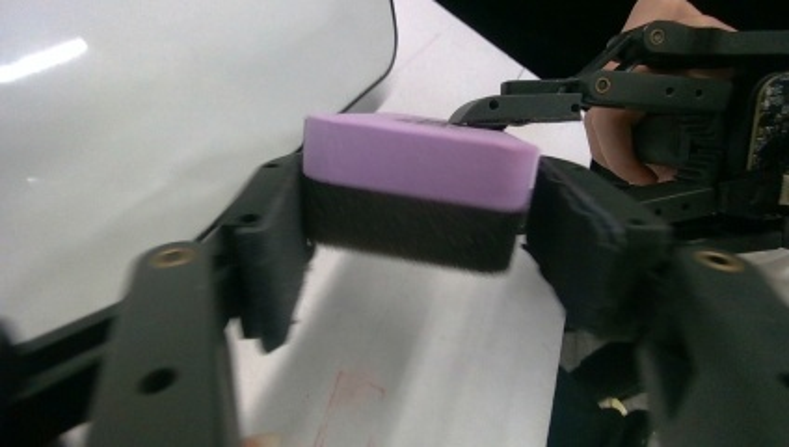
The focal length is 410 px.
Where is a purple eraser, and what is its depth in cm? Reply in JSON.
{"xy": [415, 157], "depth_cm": 9.6}
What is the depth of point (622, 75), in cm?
14.2
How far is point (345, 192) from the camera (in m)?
0.102
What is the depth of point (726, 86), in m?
0.140
